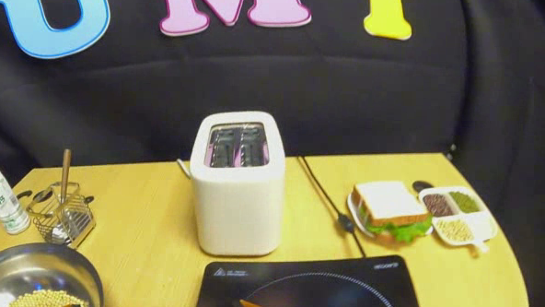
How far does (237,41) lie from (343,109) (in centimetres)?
34.1

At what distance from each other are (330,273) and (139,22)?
676 mm

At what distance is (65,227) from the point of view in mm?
406

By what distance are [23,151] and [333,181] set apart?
33.46 inches

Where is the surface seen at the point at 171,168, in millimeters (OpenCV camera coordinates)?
(-251, 41, 711)

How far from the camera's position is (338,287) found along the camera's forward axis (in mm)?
324

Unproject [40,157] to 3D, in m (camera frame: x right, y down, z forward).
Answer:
(-0.656, 0.000, 0.663)

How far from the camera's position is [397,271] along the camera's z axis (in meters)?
0.339

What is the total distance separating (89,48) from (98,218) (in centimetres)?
46.7

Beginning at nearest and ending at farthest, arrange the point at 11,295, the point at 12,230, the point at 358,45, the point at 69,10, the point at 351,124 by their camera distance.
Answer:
the point at 11,295 → the point at 12,230 → the point at 69,10 → the point at 358,45 → the point at 351,124

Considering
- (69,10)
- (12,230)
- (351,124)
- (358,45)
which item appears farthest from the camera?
(351,124)

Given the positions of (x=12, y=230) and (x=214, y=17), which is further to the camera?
(x=214, y=17)

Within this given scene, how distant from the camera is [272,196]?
37.8 cm

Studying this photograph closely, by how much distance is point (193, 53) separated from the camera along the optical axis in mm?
651

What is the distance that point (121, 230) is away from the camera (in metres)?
0.480

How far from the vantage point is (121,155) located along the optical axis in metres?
0.738

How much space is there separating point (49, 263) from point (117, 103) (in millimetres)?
498

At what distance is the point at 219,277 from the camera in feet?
1.120

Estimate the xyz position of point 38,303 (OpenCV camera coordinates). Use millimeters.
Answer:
(-302, 241, 264)

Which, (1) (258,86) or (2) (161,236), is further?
(1) (258,86)

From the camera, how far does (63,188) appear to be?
0.415m

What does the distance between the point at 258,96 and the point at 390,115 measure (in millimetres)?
409

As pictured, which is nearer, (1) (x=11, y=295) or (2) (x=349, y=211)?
(1) (x=11, y=295)
